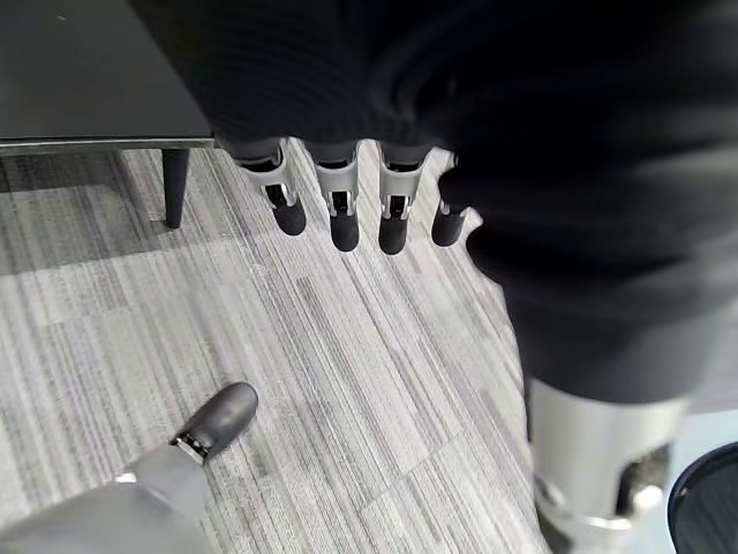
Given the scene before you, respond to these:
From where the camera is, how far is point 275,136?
0.086 meters

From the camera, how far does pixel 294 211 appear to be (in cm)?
15.6

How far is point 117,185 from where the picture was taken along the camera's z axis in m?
0.631

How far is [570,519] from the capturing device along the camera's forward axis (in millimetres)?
87

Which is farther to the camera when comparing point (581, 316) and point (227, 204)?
point (227, 204)

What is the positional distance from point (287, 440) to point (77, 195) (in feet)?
1.733

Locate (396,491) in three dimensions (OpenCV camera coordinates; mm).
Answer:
(34, 353, 662)

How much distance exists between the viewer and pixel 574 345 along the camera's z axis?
0.222 ft

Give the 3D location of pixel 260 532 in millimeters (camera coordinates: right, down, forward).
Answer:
(-172, 344, 530)

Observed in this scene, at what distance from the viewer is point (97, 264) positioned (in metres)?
0.565

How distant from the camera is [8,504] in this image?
16.18 inches

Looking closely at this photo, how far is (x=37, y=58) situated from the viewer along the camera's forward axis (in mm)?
298

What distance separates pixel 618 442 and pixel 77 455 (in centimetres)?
60.5

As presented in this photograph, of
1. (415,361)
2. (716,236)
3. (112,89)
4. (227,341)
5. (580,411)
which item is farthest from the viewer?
(415,361)

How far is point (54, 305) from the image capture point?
51.5 cm

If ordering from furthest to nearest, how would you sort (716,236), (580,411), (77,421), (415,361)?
(415,361), (77,421), (580,411), (716,236)

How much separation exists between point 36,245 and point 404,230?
630 millimetres

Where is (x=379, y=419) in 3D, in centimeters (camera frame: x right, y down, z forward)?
(0.5, 23.8, 70.4)

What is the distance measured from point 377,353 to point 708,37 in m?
0.739

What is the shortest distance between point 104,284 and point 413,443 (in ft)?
1.982

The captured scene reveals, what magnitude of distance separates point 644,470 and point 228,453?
586 millimetres

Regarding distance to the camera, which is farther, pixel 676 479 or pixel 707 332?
pixel 676 479

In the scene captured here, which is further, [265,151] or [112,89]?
[112,89]
